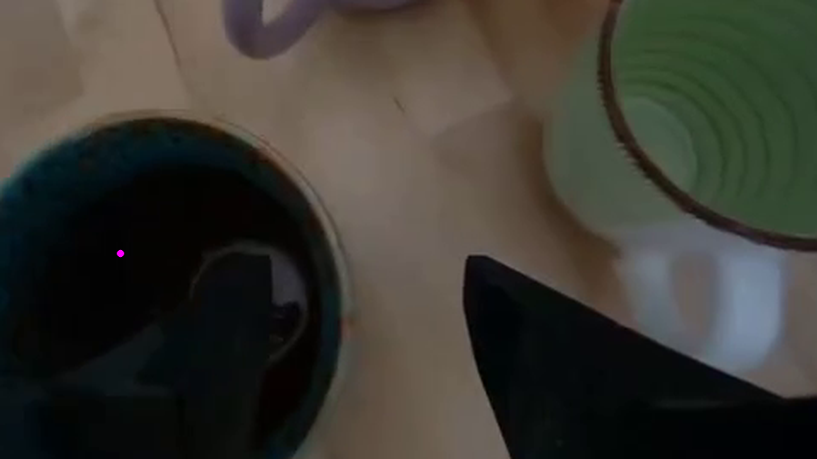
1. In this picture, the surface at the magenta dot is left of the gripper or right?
Left.
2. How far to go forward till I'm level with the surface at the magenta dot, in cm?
6.9 centimetres.
